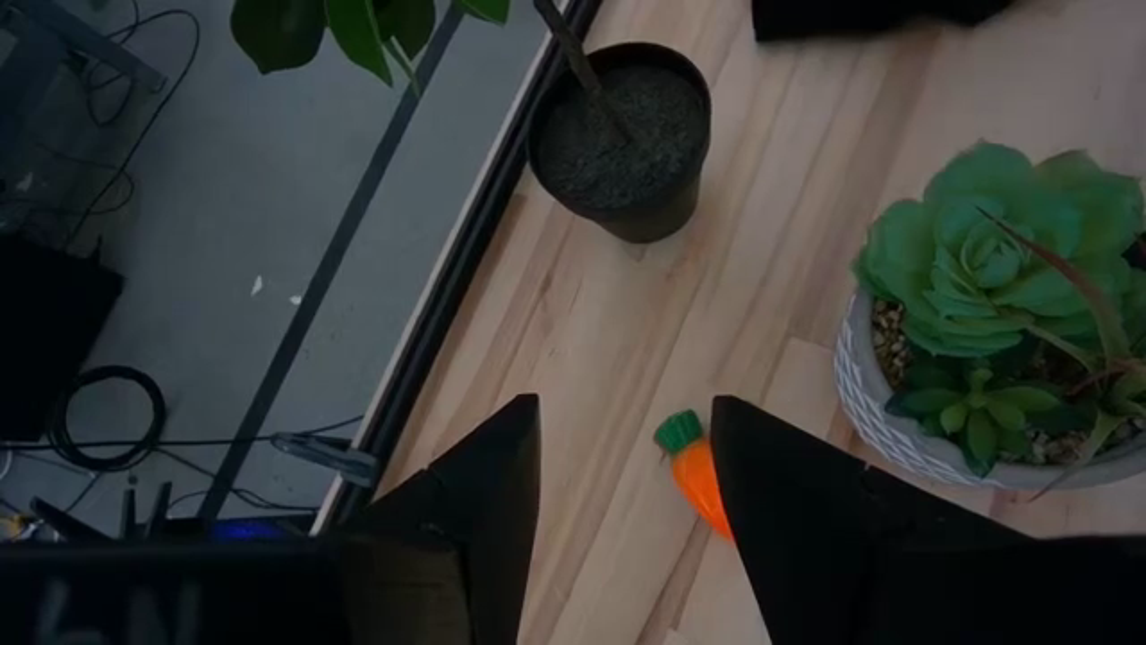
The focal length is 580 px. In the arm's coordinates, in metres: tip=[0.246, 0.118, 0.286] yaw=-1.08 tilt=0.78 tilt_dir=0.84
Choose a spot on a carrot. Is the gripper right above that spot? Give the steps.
Carrot: pixel (677, 438)
Spot straight below the gripper: (744, 515)
Gap right in the picture ≈ -0.034 m
Gap up in the picture ≈ 0.047 m
Picture right, in the arm's axes = (cos(yaw), sin(yaw)) = (cos(-1.08), sin(-1.08)) = (0.471, -0.882)
Picture up, in the arm's axes = (-sin(yaw), cos(yaw)) = (0.882, 0.471)
Move = gap right * picture right + gap up * picture up = -0.034 * (0.471, -0.882) + 0.047 * (0.882, 0.471) = (0.025, 0.052) m
New position = tip + move = (0.246, 0.118) + (0.025, 0.052) = (0.271, 0.170) m
Distance to move = sqrt(0.025^2 + 0.052^2) = 0.058 m
Lined up (within 0.02 m)? 0.058 >= 0.02, so no
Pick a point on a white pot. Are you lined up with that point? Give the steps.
White pot: pixel (928, 455)
Spot straight below the gripper: (744, 515)
Gap right in the picture ≈ 0.086 m
Gap up in the picture ≈ 0.015 m
Picture right, in the arm's axes = (cos(yaw), sin(yaw)) = (cos(-1.08), sin(-1.08)) = (0.471, -0.882)
Picture up, in the arm's axes = (-sin(yaw), cos(yaw)) = (0.882, 0.471)
Move = gap right * picture right + gap up * picture up = 0.086 * (0.471, -0.882) + 0.015 * (0.882, 0.471) = (0.054, -0.069) m
New position = tip + move = (0.246, 0.118) + (0.054, -0.069) = (0.300, 0.049) m
Distance to move = sqrt(0.054^2 + (-0.069)^2) = 0.088 m
Lined up (within 0.02 m)? 0.088 >= 0.02, so no
